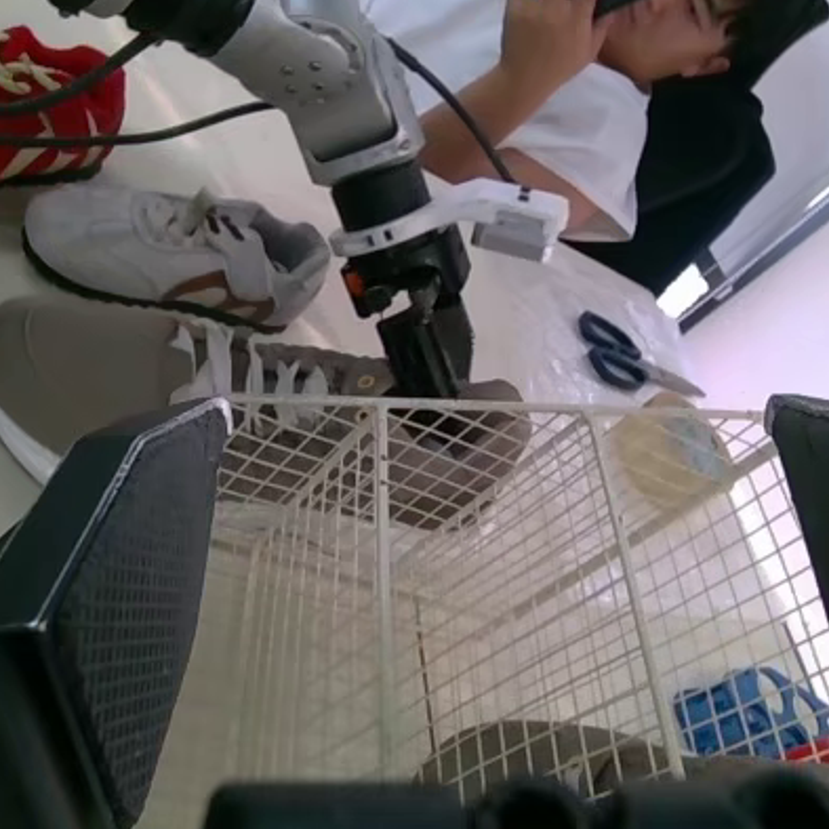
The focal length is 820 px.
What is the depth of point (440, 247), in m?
0.395
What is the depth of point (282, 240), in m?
0.463
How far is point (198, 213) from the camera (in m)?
0.437
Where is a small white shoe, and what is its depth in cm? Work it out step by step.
Pixel: (211, 257)
Edge pixels: (25, 221), (322, 279)
Apparent span = sqrt((322 - 25)^2 + (279 - 221)^2) = 303 px
Physical span: about 15.2 cm
Depth = focal length * physical span / apparent span = 820 * 15.2 / 303 = 41.1 cm
